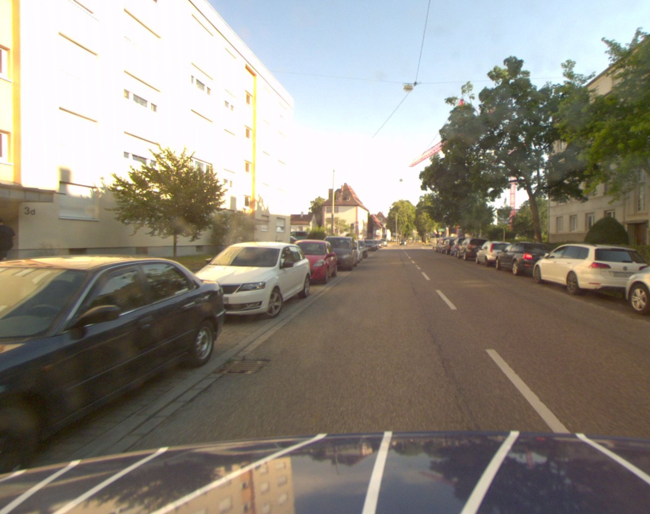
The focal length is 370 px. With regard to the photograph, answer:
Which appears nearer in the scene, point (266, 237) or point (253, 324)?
point (253, 324)

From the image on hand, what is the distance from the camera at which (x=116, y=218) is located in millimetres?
18327

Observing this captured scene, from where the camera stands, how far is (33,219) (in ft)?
49.0

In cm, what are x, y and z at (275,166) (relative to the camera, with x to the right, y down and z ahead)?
(-414, -839, 3576)

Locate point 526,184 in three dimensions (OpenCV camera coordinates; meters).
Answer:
(16.23, -5.80, 27.28)

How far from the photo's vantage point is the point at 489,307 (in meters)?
7.85

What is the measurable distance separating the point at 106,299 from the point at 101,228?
568 inches

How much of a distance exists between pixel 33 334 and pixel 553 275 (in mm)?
11840

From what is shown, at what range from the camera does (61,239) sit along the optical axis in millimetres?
15929

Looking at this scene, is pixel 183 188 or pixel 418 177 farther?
pixel 418 177

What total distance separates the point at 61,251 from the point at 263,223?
15793 mm

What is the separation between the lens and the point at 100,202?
17514mm

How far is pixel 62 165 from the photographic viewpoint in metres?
15.8

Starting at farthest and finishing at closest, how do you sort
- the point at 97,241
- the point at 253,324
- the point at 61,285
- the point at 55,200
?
the point at 97,241, the point at 55,200, the point at 253,324, the point at 61,285

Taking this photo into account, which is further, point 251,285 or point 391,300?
point 391,300

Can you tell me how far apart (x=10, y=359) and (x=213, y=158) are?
2418cm

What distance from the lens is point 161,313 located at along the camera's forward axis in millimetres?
4525

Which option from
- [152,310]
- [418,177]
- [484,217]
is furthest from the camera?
[484,217]

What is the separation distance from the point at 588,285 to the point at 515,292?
184 cm

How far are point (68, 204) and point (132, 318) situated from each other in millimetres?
14857

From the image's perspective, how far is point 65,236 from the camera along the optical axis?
1609cm

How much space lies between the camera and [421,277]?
572 inches

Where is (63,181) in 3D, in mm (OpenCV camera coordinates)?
(-9494, -2862, 15867)
